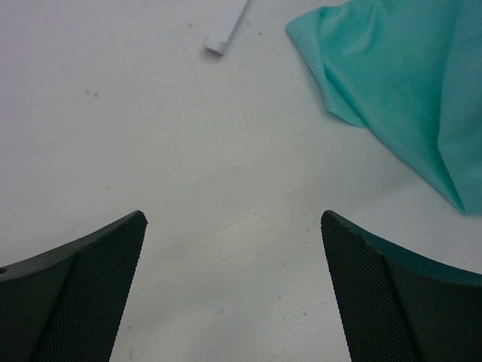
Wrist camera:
distance from fingertips to the t-shirt at 399,83? Reply in plain English.
Measured at the fingertips, my distance to the t-shirt at 399,83 is 42.9 cm.
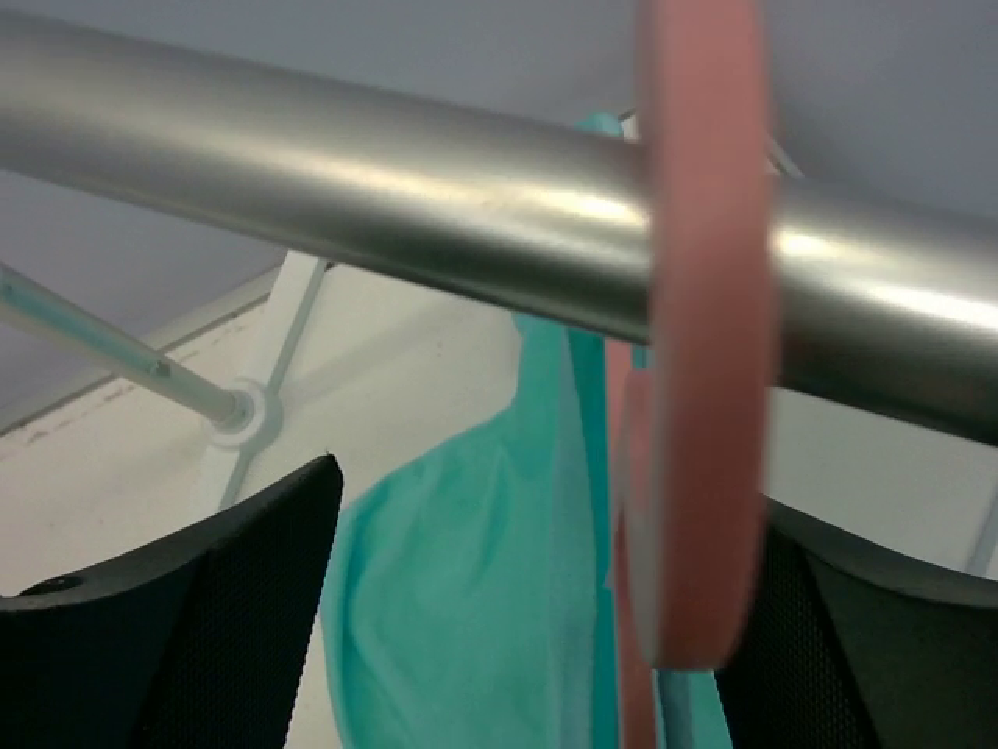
distance from fingertips to the t-shirt at 468,593? Reply in plain English.
Measured at the fingertips, my distance to the t-shirt at 468,593 is 33.1 cm.
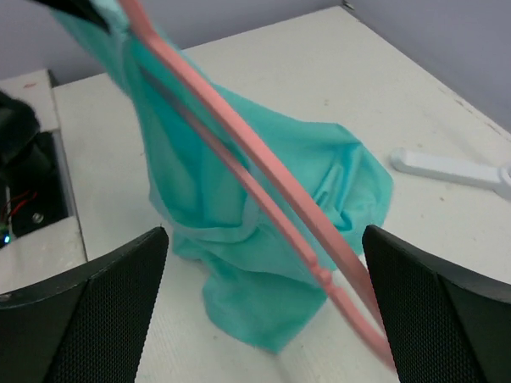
distance from fingertips to the t-shirt at 270,302? Reply in plain English.
Measured at the fingertips, my distance to the t-shirt at 270,302 is 28.6 cm.
